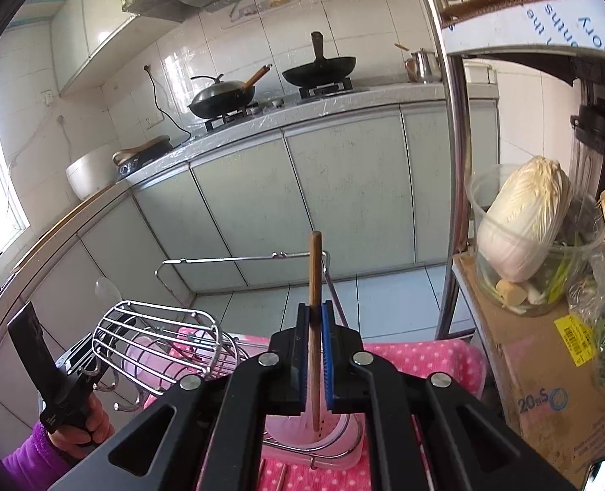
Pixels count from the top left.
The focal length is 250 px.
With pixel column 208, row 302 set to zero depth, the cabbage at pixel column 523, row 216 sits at -42 in.
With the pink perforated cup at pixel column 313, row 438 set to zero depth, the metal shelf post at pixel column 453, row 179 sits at 9 in.
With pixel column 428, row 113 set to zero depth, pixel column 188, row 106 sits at 12 in.
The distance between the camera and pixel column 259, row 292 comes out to 50 in.
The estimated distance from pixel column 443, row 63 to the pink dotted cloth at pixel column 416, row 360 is 17 in.
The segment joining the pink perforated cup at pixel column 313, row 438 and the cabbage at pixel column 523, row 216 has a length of 13 in.
